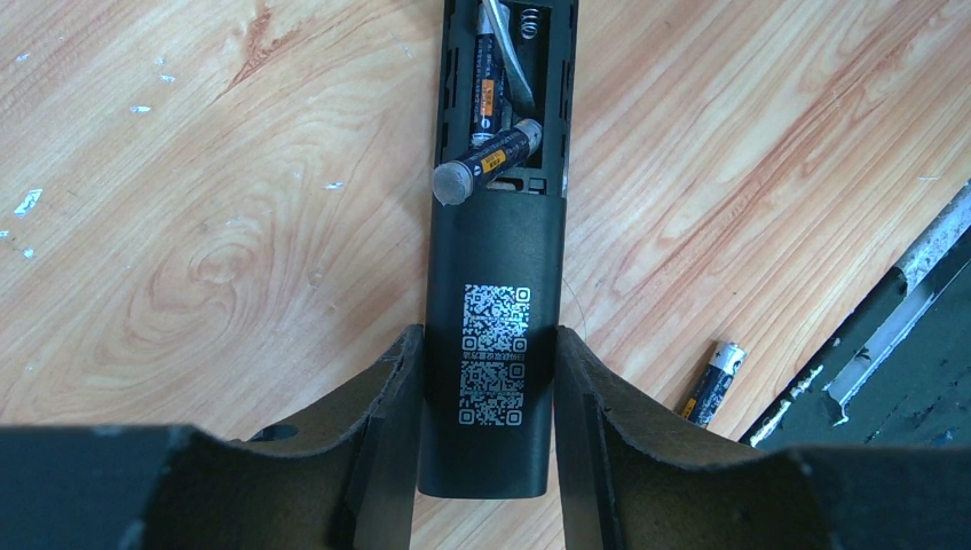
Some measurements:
### Guess how far the battery seen at (726, 360) is from the lens. Reply in plain English.
Measured from the camera, the battery seen at (726, 360) is 17 centimetres away.

### How far apart sideways are the gripper tips and the battery seen at (726, 360), and in what direction? Reply in plain English.
Measured left/right from the fingertips, the battery seen at (726, 360) sits 8 centimetres to the right.

